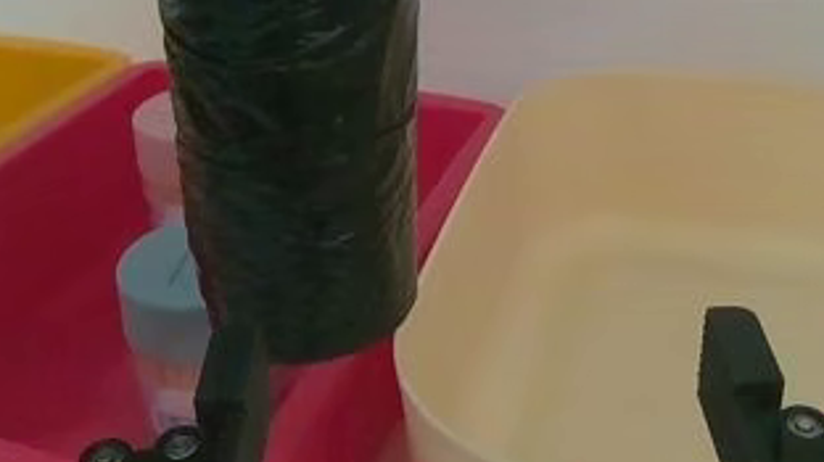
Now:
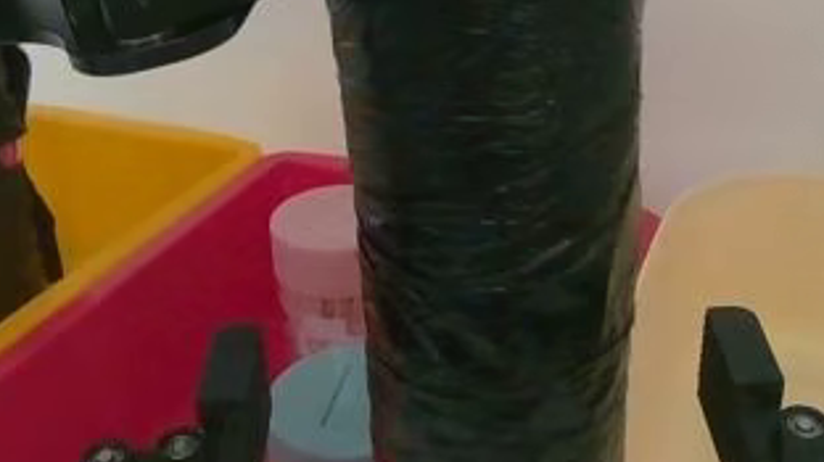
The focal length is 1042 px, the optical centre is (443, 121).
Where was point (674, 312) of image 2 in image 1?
[517, 198]
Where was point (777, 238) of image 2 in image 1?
[616, 132]
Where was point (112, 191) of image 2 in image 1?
out of view
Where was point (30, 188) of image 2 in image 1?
out of view
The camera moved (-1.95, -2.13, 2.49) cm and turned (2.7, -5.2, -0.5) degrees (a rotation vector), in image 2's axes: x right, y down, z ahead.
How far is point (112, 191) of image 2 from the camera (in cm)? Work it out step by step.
In image 1: out of view, so can't triangulate
Depth ≈ 50.8 cm
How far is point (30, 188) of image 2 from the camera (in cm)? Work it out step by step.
In image 1: out of view, so can't triangulate
Depth ≈ 44.0 cm
